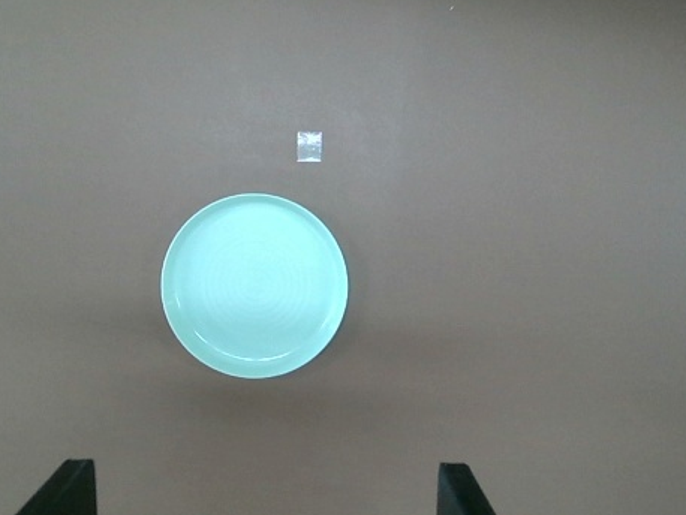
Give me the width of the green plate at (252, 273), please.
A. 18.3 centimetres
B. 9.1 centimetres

A

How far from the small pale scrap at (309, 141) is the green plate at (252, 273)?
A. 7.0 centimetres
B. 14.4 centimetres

B

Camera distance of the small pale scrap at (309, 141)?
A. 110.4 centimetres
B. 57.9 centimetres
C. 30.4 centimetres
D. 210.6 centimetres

B

